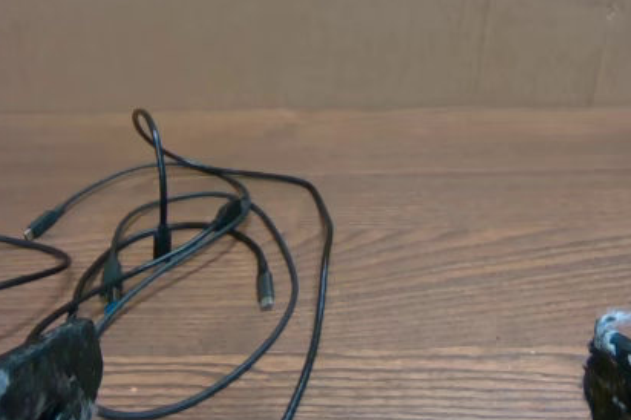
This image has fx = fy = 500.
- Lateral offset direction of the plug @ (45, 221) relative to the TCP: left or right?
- The answer is left.
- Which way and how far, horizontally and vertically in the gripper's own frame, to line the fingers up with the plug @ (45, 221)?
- The gripper should go 25.2 centimeters left and 14.2 centimeters down.
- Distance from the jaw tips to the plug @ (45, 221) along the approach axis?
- The plug @ (45, 221): 27.7 centimeters.
